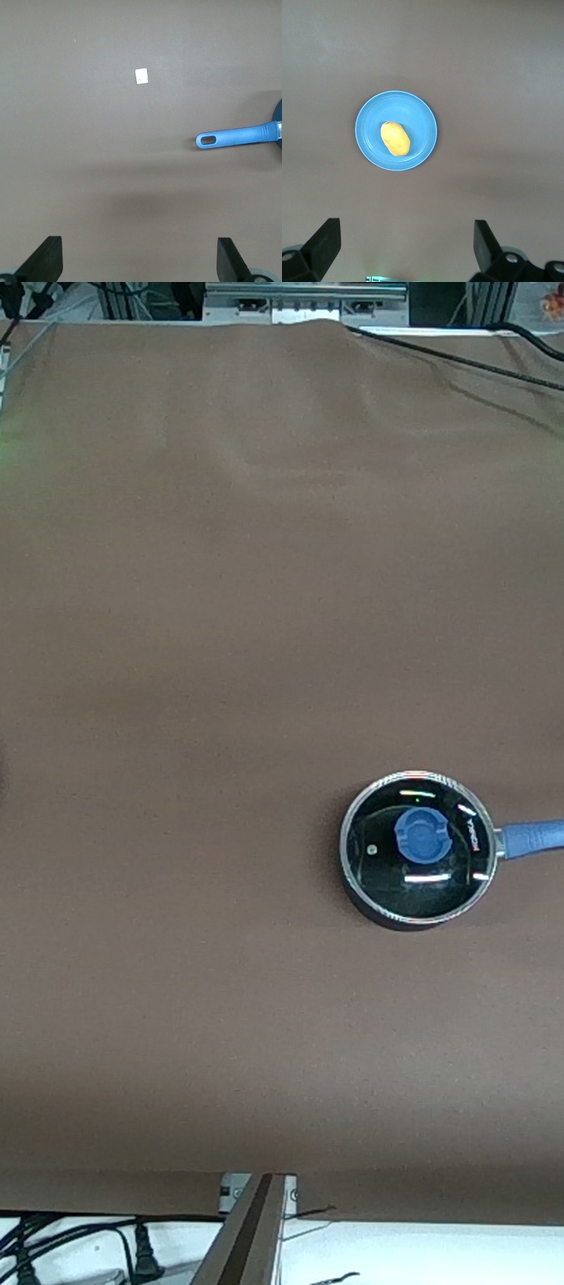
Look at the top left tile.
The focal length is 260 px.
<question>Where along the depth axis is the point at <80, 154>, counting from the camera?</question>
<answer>approx. 58.8 cm</answer>
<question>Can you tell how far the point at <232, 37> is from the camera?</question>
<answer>approx. 54.1 cm</answer>
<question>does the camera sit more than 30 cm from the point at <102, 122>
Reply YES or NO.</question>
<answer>YES</answer>
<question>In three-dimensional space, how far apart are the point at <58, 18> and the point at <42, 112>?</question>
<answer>approx. 19.9 cm</answer>
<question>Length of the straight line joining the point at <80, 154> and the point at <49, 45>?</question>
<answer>approx. 24.2 cm</answer>
